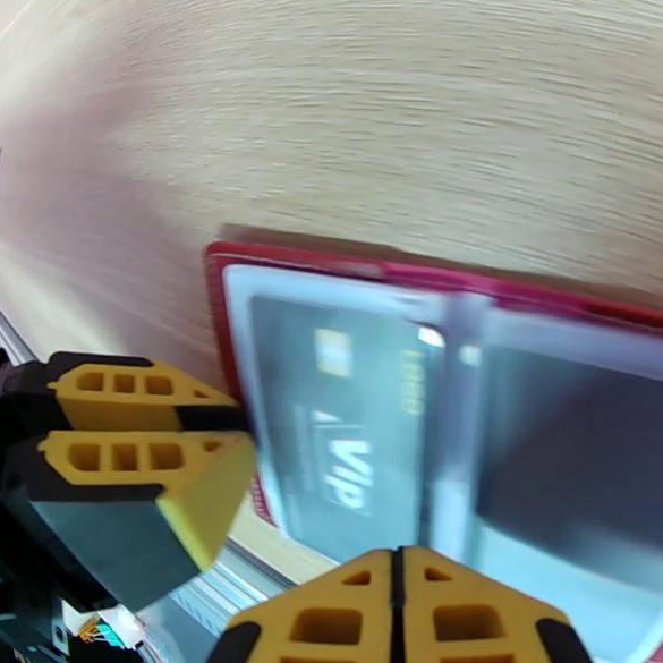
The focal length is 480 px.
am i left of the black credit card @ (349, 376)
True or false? false
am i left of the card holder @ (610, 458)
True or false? true
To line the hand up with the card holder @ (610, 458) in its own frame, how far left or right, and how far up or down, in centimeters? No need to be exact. right 4 centimeters / up 2 centimeters
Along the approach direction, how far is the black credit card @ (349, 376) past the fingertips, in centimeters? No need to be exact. 4 centimeters
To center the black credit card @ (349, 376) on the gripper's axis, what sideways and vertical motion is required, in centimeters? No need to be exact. left 1 centimeter; up 2 centimeters
